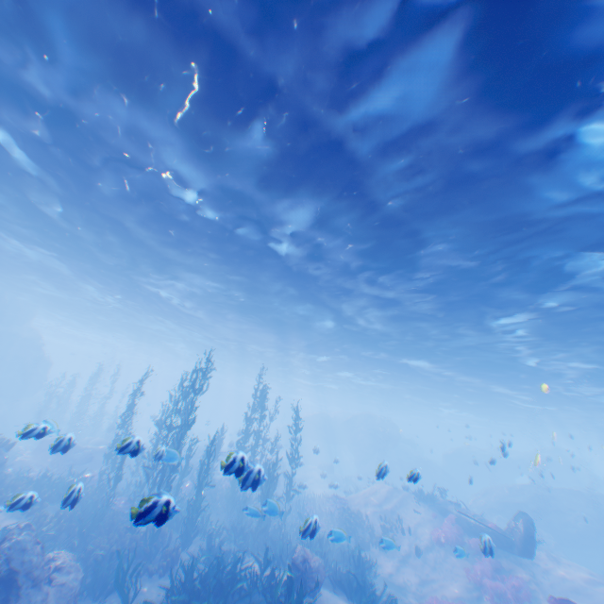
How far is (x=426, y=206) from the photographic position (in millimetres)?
9180

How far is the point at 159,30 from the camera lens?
6.24 meters

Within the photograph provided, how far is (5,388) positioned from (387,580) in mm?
39438

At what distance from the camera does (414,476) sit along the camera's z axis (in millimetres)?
7867

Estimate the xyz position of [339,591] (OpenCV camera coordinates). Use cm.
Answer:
(138, 1068, 1115)

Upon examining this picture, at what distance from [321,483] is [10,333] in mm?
36593

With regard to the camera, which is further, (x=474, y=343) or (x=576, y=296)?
(x=474, y=343)

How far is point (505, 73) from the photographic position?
5738 millimetres

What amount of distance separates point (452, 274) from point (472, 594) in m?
14.4

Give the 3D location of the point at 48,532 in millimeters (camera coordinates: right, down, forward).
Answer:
(-9951, 9061, 11859)

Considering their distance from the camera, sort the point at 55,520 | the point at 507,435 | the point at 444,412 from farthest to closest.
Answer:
the point at 507,435
the point at 444,412
the point at 55,520

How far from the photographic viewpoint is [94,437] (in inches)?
1019

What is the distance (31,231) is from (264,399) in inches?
628

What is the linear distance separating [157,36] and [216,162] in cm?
321

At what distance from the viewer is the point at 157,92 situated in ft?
24.6

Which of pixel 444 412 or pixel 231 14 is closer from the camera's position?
pixel 231 14

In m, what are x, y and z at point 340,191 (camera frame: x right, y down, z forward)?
(1.18, -3.42, 9.30)

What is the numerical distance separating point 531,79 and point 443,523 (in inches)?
834

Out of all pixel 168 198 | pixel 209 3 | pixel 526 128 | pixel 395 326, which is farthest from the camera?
pixel 395 326

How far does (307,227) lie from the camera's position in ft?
37.1

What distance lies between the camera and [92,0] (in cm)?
598

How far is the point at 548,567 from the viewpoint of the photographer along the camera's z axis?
14125 mm

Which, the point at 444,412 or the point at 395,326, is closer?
the point at 395,326
